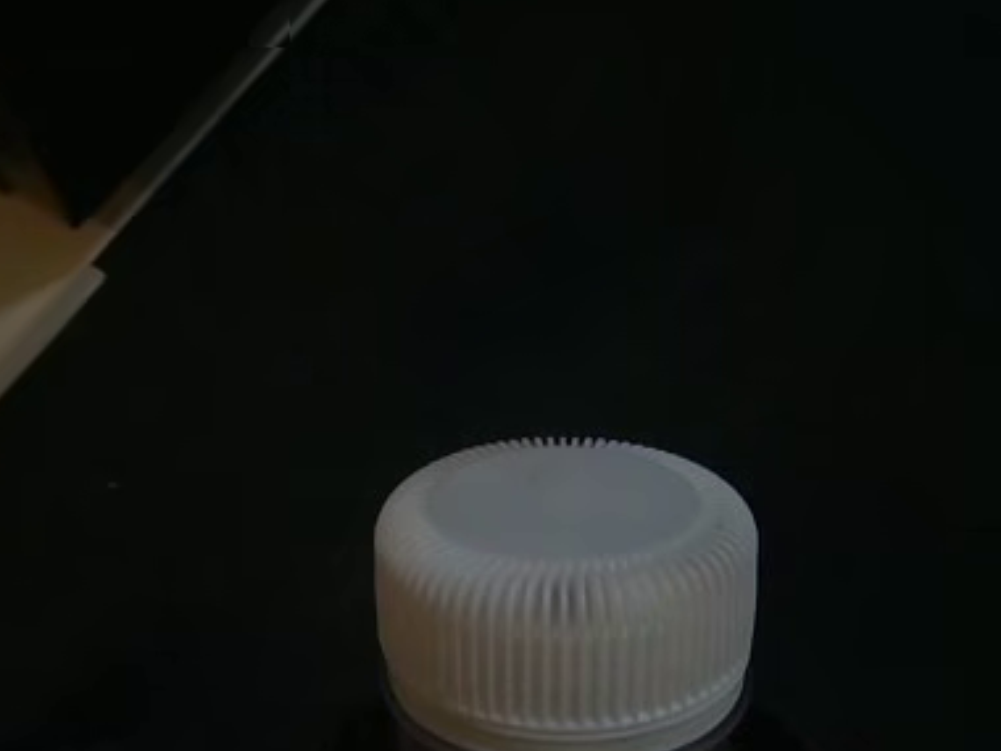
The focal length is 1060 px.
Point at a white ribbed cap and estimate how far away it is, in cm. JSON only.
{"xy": [565, 599], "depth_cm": 6.8}
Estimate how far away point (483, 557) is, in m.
0.070
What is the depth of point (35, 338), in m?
0.597
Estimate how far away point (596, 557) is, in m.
0.070
